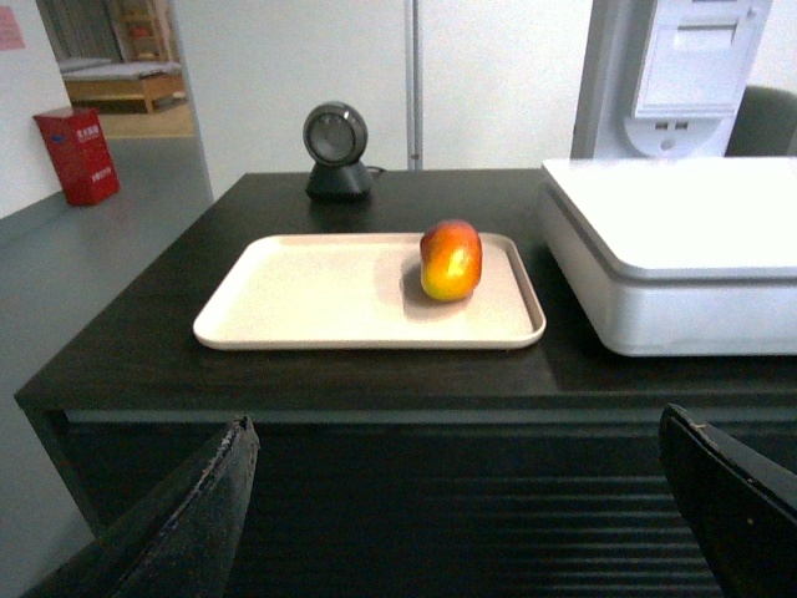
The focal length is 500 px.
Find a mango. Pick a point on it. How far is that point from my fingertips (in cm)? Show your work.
Where the fingertips would meet: at (455, 423), depth ≈ 10.0 cm
Mango: at (451, 261), depth ≈ 45.0 cm
Ahead = object depth - fingertip depth = 45.0 - 10.0 = 35.0 cm
Right of the fingertips ≈ 2.7 cm
Down from the fingertips ≈ -6.7 cm
Straight-line distance = √(ahead² + right² + down²) = √(35.0² + 2.7² + (-6.7)²) = 35.7 cm
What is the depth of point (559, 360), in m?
0.396
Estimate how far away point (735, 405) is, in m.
0.361
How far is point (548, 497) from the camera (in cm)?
40.2
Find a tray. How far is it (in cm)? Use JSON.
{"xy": [310, 305], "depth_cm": 47.7}
